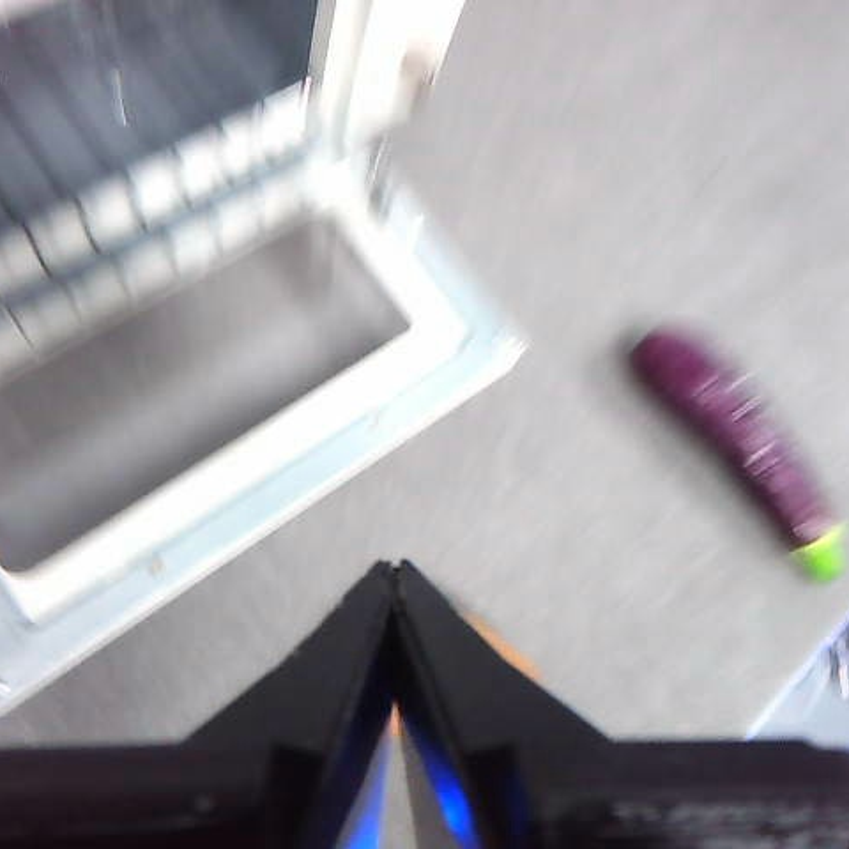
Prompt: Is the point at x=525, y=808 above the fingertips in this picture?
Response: No.

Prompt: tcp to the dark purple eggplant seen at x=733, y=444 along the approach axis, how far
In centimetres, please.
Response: 31.8 cm.

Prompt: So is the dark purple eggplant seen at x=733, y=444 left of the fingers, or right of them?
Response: That's right.

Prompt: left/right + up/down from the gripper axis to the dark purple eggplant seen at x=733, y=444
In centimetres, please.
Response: Move 19.2 cm right and 9.9 cm down.

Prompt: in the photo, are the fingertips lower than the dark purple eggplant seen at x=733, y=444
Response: Yes.

